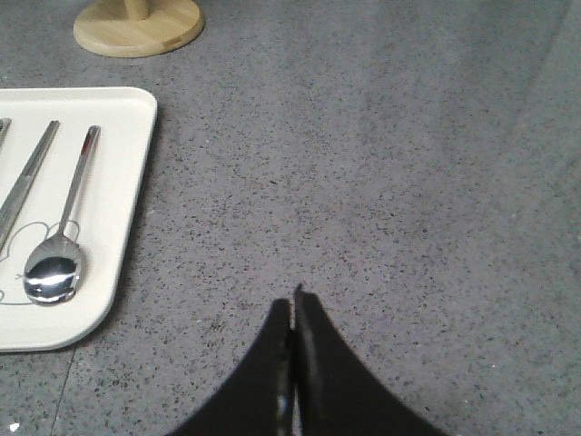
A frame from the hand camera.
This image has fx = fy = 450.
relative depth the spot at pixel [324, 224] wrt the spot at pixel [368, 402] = 27.2 centimetres.
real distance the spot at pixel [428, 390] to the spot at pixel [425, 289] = 6.8 centimetres.
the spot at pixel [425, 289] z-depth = 30.4 centimetres.
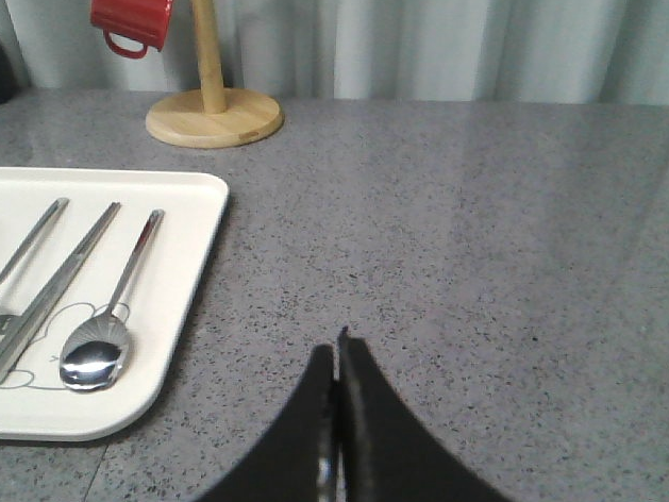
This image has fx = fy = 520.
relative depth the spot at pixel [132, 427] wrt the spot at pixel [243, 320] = -6.3 centimetres.
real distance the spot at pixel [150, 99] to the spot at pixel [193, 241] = 31.8 centimetres.
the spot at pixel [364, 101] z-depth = 65.2 centimetres.
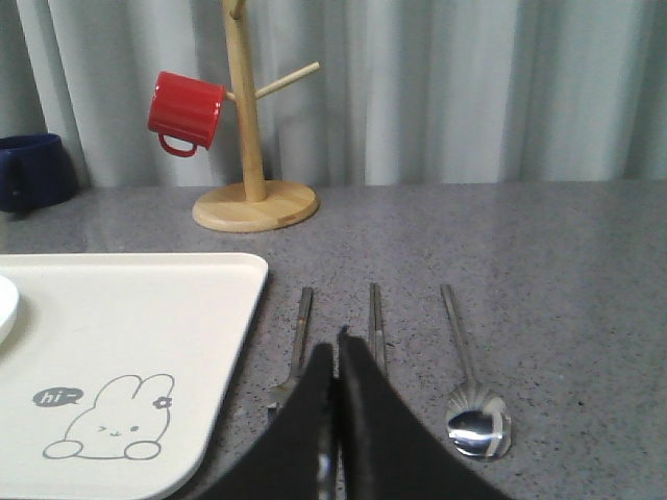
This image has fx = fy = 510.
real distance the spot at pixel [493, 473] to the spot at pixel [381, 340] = 12.4 centimetres.
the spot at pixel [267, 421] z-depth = 30.9 centimetres.
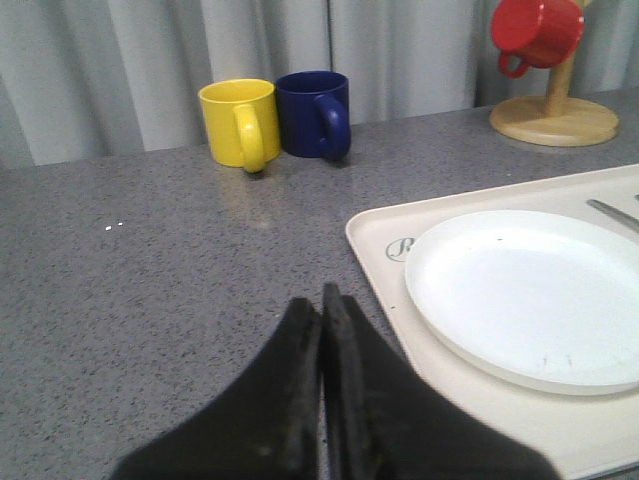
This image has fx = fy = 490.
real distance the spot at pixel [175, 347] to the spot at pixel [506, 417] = 21.7 centimetres.
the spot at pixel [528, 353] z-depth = 31.5 centimetres.
